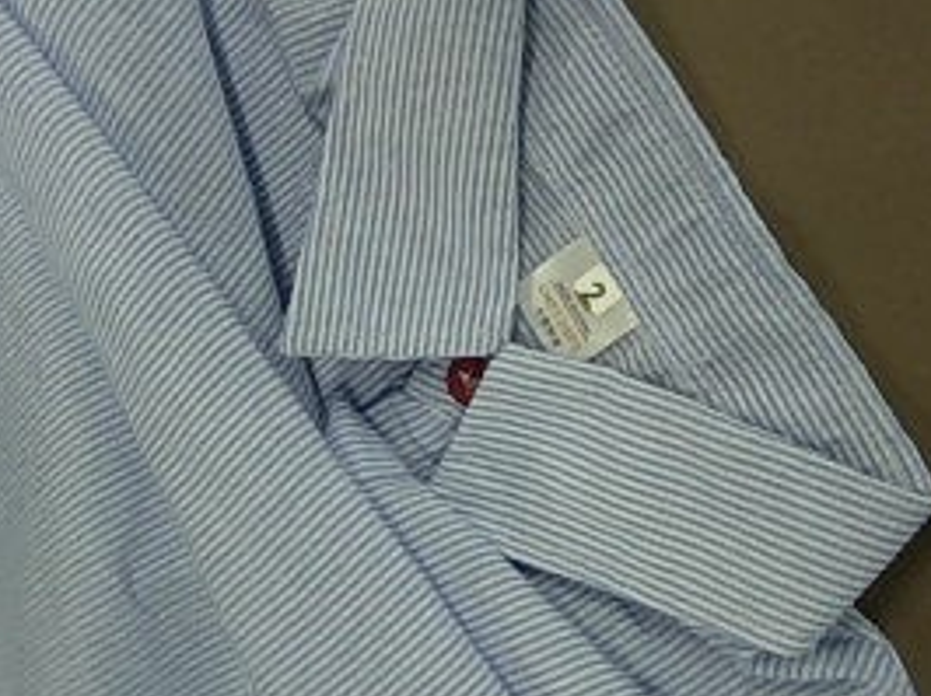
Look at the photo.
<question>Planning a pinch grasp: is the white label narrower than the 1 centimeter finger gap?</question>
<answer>No.</answer>
